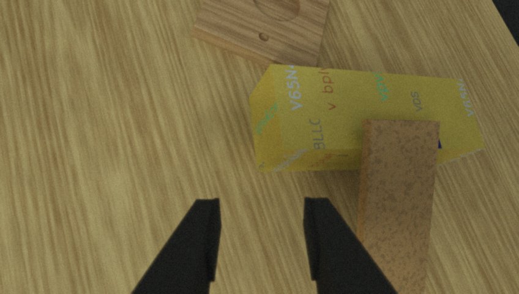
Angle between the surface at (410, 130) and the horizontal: 27 degrees
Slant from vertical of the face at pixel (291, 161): 0 degrees
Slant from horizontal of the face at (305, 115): 0 degrees
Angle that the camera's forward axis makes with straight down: 28 degrees
